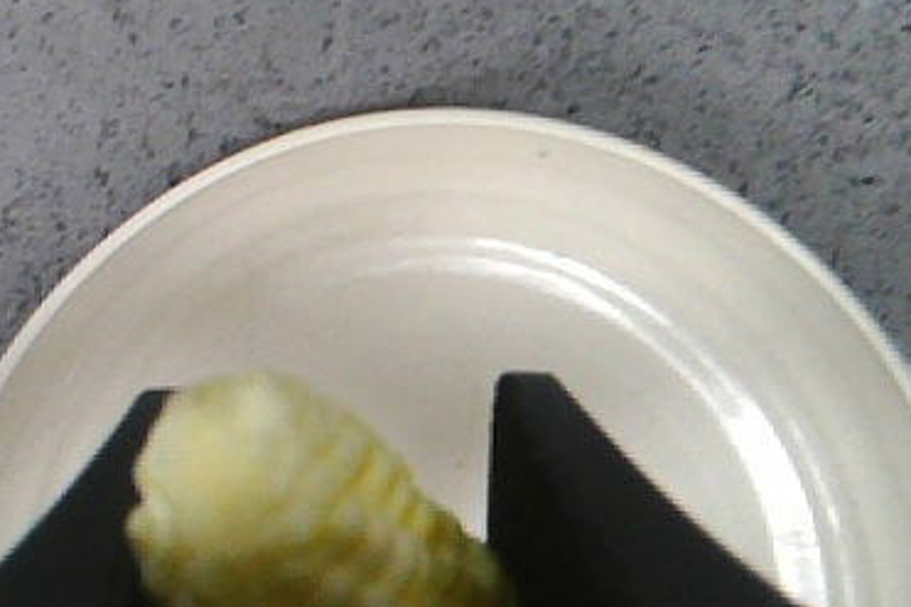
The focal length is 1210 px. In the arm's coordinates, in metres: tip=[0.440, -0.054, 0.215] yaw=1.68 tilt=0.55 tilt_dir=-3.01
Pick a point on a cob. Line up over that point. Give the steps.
Cob: pixel (322, 581)
Going straight down, the gripper lands at: (347, 456)
Gap right in the picture ≈ -0.002 m
Gap up in the picture ≈ -0.007 m
Picture right, in the arm's axes = (cos(yaw), sin(yaw)) = (cos(1.68), sin(1.68)) = (-0.109, 0.994)
Picture up, in the arm's axes = (-sin(yaw), cos(yaw)) = (-0.994, -0.109)
Move = gap right × picture right + gap up × picture up = -0.002 × (-0.109, 0.994) + (-0.007) × (-0.994, -0.109) = (0.007, -0.001) m
New position = tip + move = (0.440, -0.054) + (0.007, -0.001) = (0.447, -0.055) m
Distance to move = √(0.007² + (-0.001)²) = 0.007 m
Lined up before the move (within 0.02 m)? 0.007 < 0.02, so yes
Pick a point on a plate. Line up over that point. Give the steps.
Plate: pixel (639, 286)
Going straight down, the gripper lands at: (347, 456)
Gap right in the picture ≈ 0.061 m
Gap up in the picture ≈ 0.024 m
Picture right, in the arm's axes = (cos(yaw), sin(yaw)) = (cos(1.68), sin(1.68)) = (-0.109, 0.994)
Picture up, in the arm's axes = (-sin(yaw), cos(yaw)) = (-0.994, -0.109)
Move = gap right × picture right + gap up × picture up = 0.061 × (-0.109, 0.994) + 0.024 × (-0.994, -0.109) = (-0.031, 0.058) m
New position = tip + move = (0.440, -0.054) + (-0.031, 0.058) = (0.409, 0.004) m
Distance to move = √((-0.031)² + 0.058²) = 0.066 m
Lined up before the move (within 0.02 m)? 0.066 ≥ 0.02, so no
